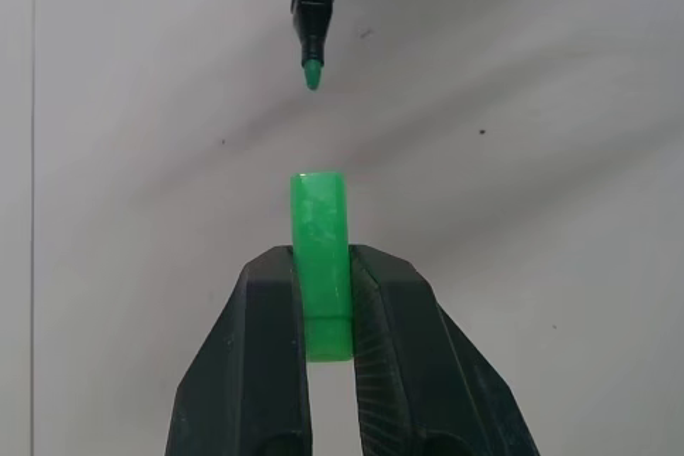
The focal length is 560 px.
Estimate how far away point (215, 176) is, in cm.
24.7
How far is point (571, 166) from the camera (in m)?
0.171
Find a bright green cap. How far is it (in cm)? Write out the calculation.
Position in the image: (319, 241)
Endpoints: (316, 174), (326, 362)
Size in the image = sqrt((326 - 316)**2 + (362 - 174)**2) = 188 px
Physical size ~ 3.2 cm
Depth = focal length * physical size / size in the image = 560 * 3.2 / 188 = 9.5 cm
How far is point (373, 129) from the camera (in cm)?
21.4
